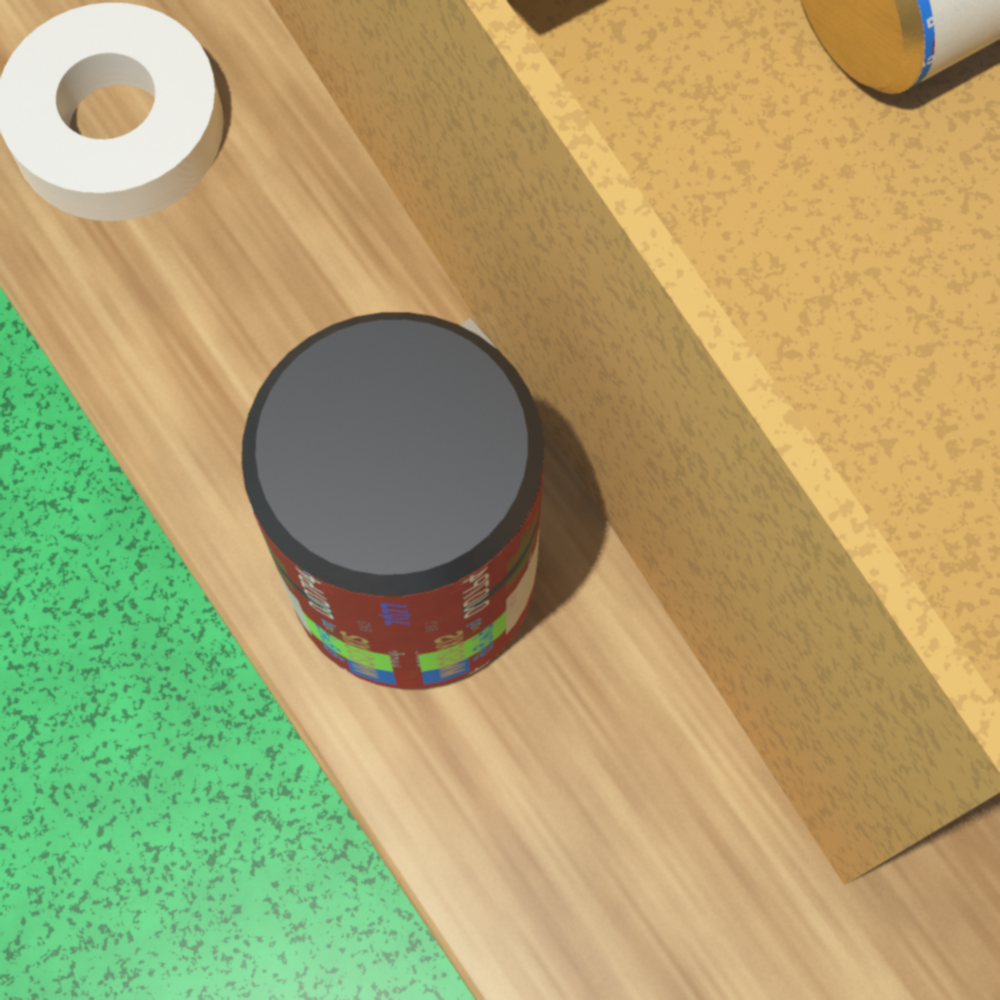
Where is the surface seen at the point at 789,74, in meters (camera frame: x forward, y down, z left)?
(0.578, -0.141, -0.096)

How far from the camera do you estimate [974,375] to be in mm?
544

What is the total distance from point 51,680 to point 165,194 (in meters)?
0.804

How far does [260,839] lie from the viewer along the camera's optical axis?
1257mm

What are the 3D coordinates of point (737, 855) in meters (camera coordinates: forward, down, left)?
(0.499, 0.102, -0.068)

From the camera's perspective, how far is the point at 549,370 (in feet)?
1.639

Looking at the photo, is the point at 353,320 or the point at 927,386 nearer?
the point at 353,320

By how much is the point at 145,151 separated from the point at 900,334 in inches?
9.64

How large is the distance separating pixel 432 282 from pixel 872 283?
0.459 ft

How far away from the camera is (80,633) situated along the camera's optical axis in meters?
1.306

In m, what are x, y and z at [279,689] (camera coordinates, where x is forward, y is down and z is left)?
(0.515, 0.056, 0.065)

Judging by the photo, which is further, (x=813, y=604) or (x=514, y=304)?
(x=514, y=304)

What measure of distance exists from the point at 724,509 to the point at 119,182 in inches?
9.50

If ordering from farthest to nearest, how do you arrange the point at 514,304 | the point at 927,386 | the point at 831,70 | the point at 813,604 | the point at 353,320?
1. the point at 831,70
2. the point at 927,386
3. the point at 514,304
4. the point at 353,320
5. the point at 813,604

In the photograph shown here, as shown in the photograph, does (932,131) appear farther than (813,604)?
Yes

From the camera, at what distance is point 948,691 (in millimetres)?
342

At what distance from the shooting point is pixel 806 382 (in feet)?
1.782

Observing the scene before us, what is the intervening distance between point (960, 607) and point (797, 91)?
181 millimetres

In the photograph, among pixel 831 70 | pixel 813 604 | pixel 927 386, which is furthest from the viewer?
pixel 831 70

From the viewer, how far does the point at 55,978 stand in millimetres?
1226

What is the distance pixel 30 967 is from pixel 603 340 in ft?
3.107

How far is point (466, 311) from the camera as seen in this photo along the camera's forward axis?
1.818ft

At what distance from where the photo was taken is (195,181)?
1.858 feet
